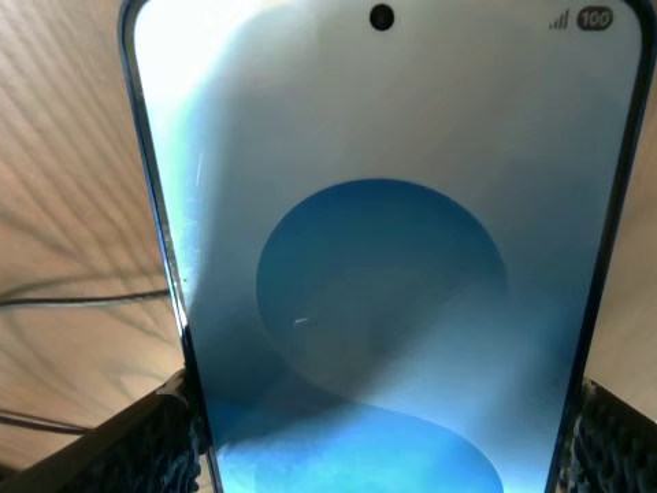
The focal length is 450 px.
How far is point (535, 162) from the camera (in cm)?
7.0
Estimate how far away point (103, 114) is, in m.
0.174
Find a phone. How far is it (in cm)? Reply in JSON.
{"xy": [388, 143], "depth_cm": 6.9}
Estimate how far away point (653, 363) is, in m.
0.521
